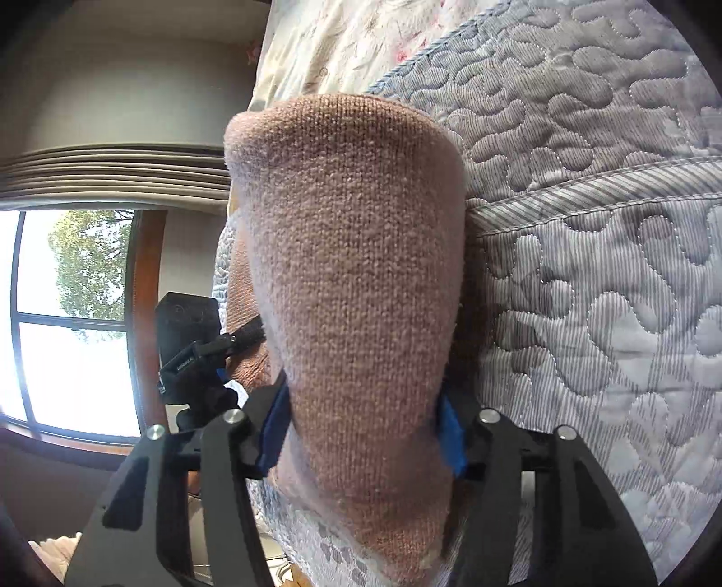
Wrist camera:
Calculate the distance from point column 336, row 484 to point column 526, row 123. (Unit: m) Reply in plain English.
A straight line from point column 336, row 484 to point column 526, row 123 would be 0.17 m long.

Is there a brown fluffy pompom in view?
Nope

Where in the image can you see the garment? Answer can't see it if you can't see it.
column 357, row 280

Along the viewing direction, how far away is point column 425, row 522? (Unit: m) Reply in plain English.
The camera sees point column 425, row 522 at a depth of 0.09 m.

